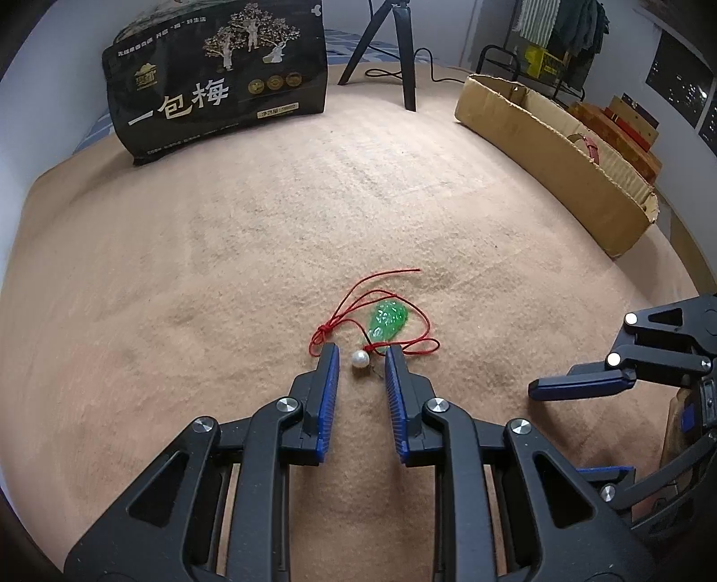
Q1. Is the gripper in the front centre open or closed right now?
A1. Partly open

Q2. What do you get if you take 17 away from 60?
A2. 43

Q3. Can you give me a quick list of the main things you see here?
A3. Black bag, tripod legs, cardboard box, green pendant, red cord, grippers

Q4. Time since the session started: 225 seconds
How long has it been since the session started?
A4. It has been 225 seconds since the session started.

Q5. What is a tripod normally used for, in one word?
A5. Support

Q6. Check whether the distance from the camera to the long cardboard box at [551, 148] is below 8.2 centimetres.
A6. no

